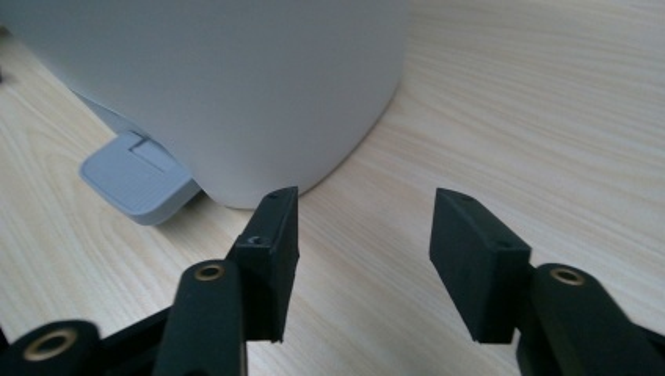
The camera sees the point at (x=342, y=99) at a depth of 6.7 inches.
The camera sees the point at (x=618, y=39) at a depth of 9.3 inches.
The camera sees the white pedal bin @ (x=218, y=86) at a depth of 4.9 inches.
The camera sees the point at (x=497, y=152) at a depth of 7.7 inches.
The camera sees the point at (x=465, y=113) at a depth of 8.5 inches.
